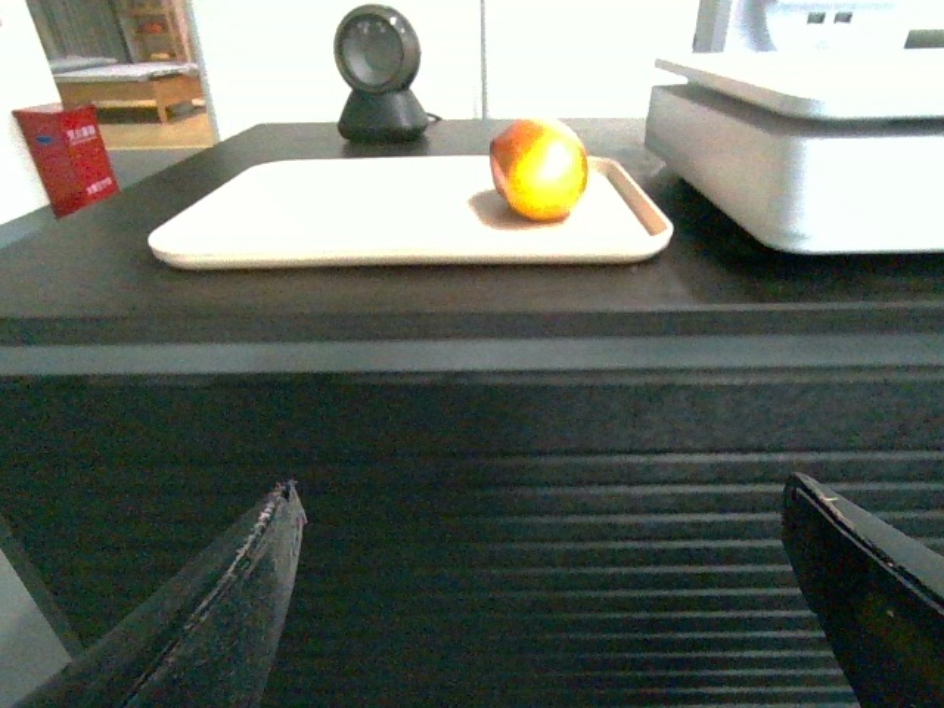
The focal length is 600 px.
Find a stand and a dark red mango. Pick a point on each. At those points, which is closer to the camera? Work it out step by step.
Stand: at (382, 67), depth ≈ 64.0 cm
Dark red mango: at (537, 168), depth ≈ 36.5 cm
Compare the depths: 36.5 < 64.0
Answer: dark red mango
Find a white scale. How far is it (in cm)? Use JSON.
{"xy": [798, 162], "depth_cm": 27.7}
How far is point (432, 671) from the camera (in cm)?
40.8
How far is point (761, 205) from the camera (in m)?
0.30
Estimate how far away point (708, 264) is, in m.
0.33
